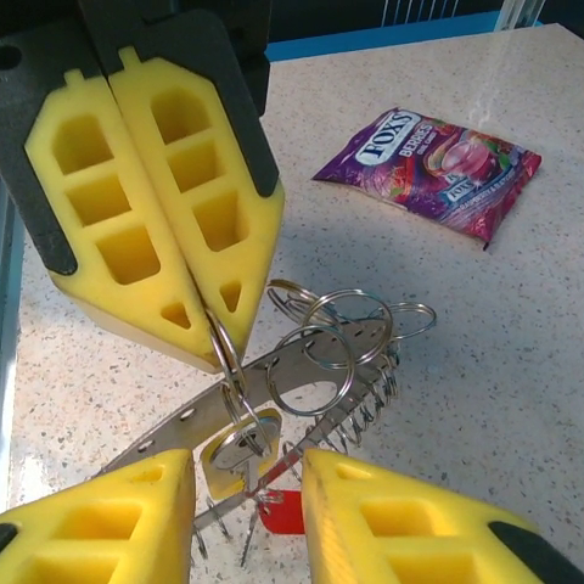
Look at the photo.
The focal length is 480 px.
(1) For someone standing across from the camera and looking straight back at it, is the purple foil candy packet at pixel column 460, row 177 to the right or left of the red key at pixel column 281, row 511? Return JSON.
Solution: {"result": "left"}
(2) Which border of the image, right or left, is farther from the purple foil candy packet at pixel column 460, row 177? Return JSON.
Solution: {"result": "left"}
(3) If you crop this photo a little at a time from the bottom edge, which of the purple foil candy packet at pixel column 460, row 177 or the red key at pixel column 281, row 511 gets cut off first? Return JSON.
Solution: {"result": "the red key"}
